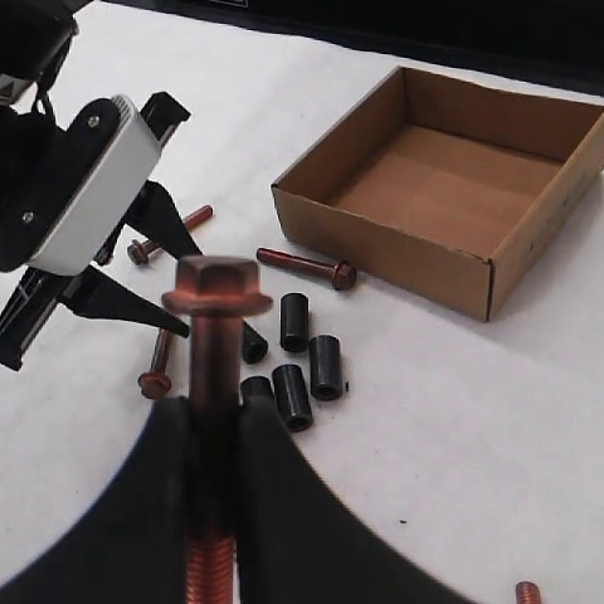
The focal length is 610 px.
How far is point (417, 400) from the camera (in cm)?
33.5
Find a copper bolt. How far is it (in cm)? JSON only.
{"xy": [341, 273], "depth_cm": 39.5}
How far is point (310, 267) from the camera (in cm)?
41.0
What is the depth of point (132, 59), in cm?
69.4
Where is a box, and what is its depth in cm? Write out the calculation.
Position in the image: (446, 183)
Edge pixels: (334, 126), (561, 222)
Span in pixels = √((561 − 334)² + (222 − 126)²) = 246 px
True span ≈ 15.9 cm
Depth = focal length × true span / span in pixels = 610 × 15.9 / 246 = 39.4 cm
